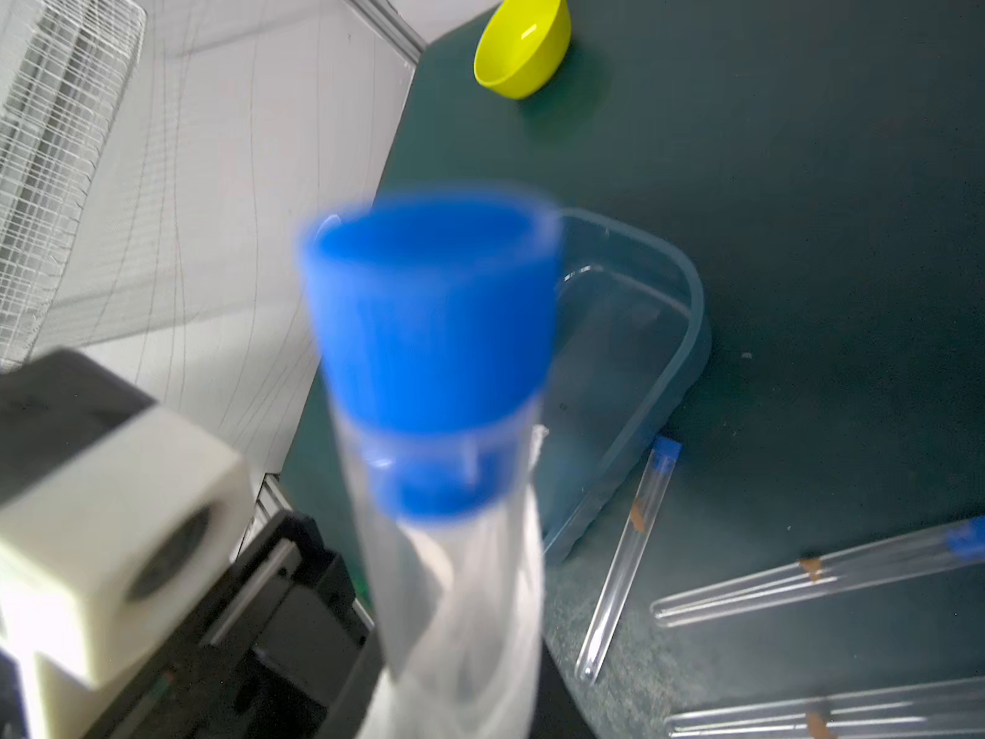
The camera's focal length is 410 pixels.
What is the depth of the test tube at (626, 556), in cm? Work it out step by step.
Actual span ≈ 16.1 cm
Edges: (582, 681), (669, 439)
Span in the image = √((669 - 582)² + (681 - 439)²) = 257 px
Depth = focal length · actual span / span in the image = 410 · 16.1 / 257 = 25.7 cm
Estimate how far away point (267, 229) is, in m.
0.621
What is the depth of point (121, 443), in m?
0.072
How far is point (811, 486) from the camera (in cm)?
22.1
